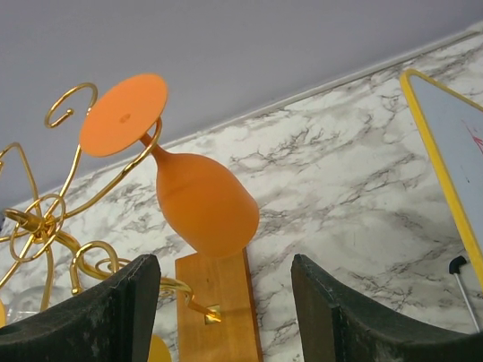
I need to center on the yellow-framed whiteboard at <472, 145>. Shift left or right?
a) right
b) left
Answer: a
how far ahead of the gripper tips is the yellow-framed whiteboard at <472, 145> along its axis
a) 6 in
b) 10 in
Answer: a
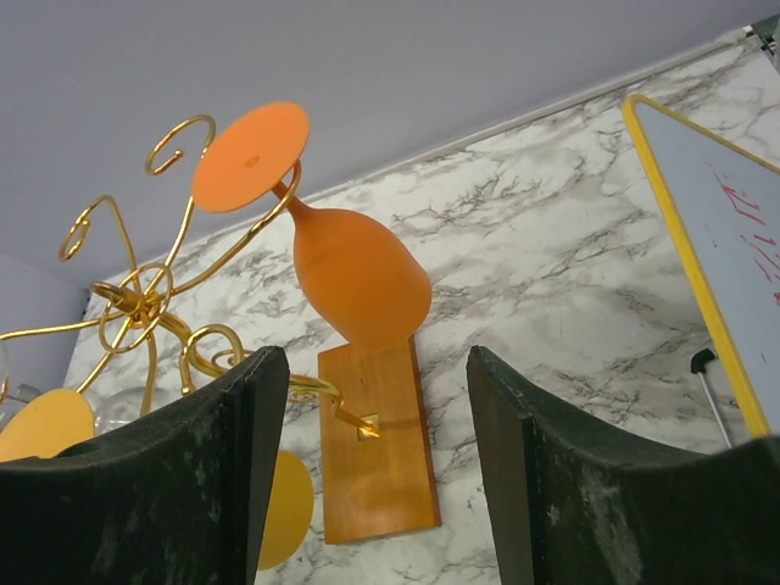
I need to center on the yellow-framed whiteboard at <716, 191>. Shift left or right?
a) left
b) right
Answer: b
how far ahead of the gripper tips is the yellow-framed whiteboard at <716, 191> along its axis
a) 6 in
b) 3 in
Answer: a
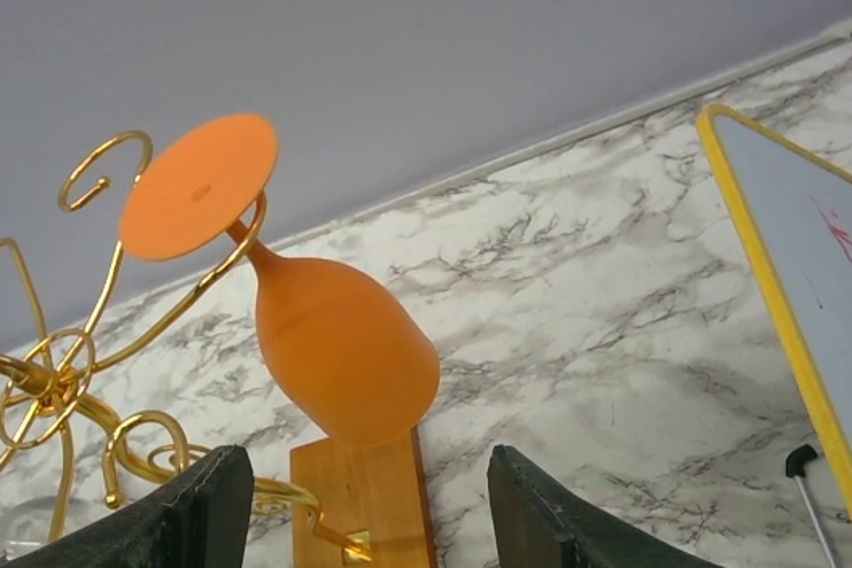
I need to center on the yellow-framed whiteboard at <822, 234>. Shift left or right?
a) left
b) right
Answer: b
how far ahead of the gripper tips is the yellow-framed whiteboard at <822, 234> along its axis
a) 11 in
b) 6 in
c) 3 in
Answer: b
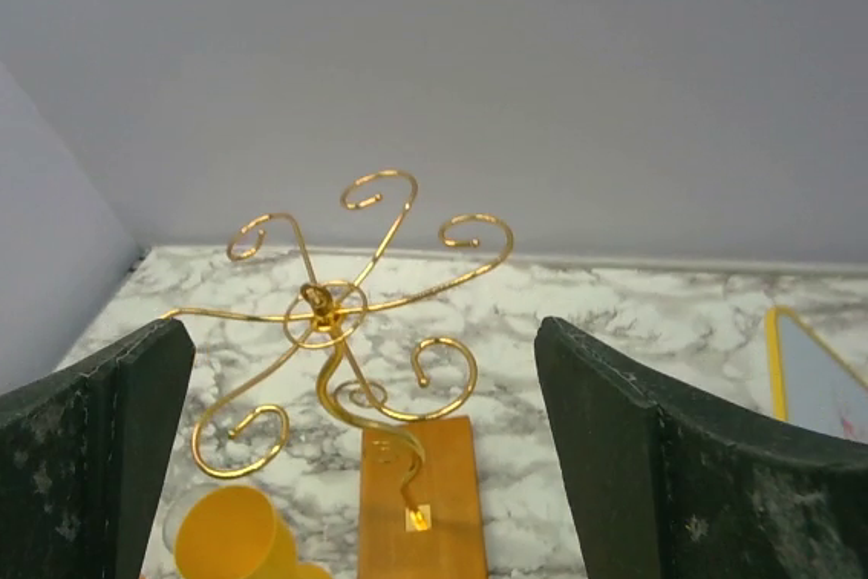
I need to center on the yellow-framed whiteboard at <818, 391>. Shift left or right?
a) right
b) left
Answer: a
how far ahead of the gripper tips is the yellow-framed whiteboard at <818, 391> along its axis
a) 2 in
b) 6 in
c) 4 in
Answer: c
